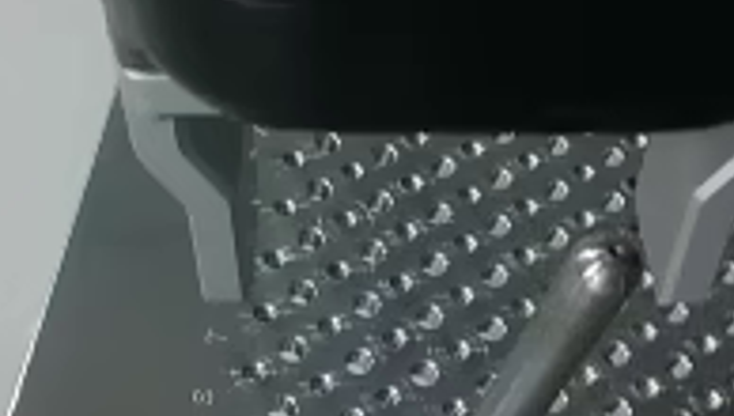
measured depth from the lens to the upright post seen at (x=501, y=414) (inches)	8.6
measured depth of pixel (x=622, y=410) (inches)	13.9
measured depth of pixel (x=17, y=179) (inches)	14.2
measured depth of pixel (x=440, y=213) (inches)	15.0
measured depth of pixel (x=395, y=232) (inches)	14.7
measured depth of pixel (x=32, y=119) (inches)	14.8
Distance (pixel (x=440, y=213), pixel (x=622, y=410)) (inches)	3.4
